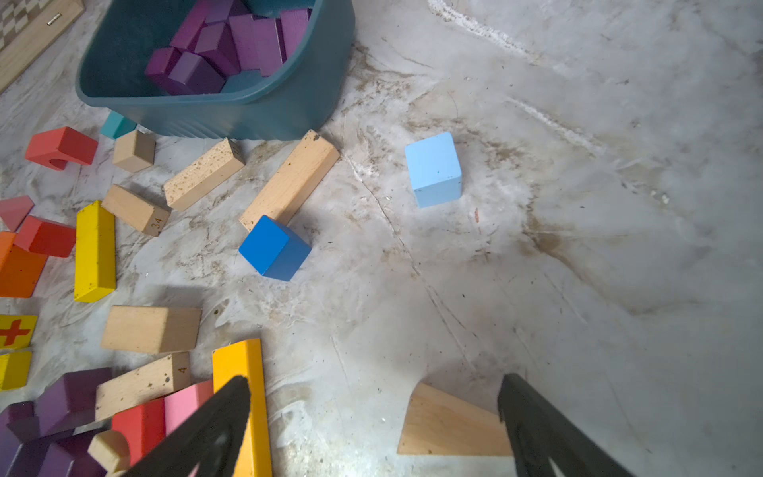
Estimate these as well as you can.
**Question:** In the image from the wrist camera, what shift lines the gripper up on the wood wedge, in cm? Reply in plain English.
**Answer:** It needs 3.2cm right and 4.1cm down.

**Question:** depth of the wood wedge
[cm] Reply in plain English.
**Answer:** Depth: 12.4cm.

